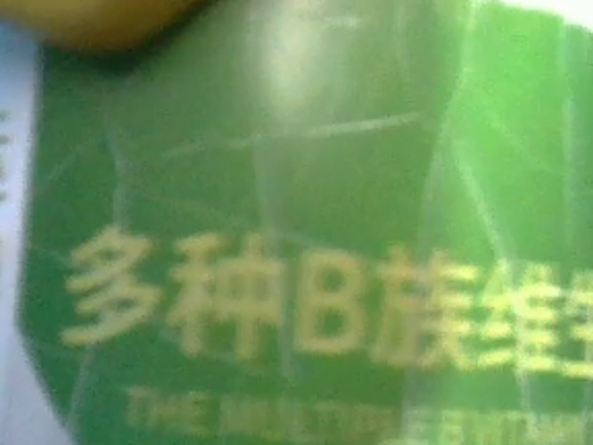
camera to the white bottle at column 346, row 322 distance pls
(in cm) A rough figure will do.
Around 4 cm.
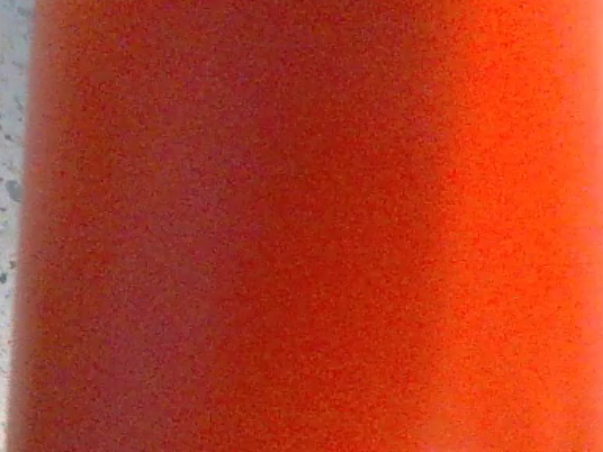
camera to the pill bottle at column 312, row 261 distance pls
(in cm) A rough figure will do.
Around 4 cm.
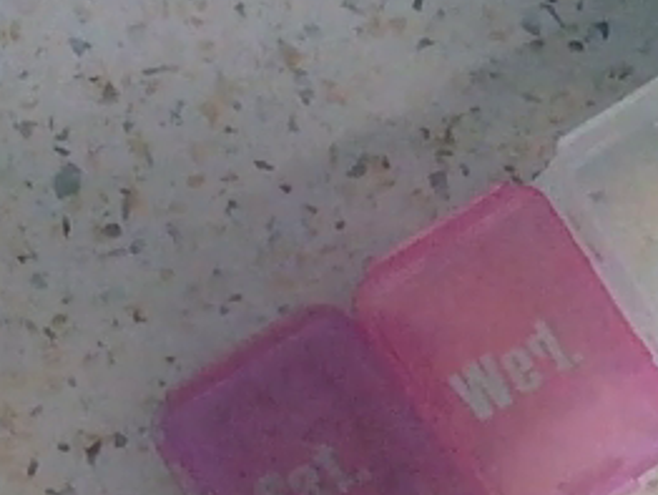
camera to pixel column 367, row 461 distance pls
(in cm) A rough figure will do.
Around 11 cm.
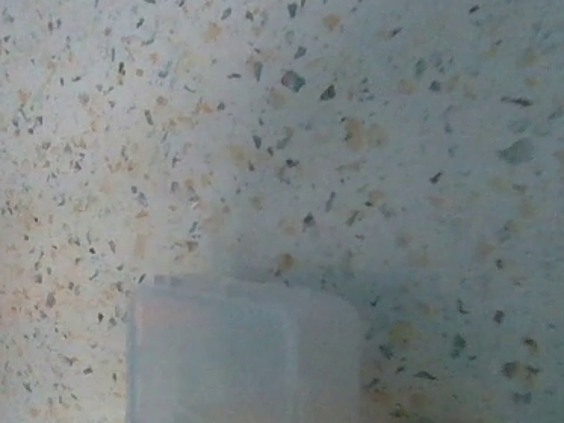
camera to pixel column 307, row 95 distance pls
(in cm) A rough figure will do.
Around 11 cm.
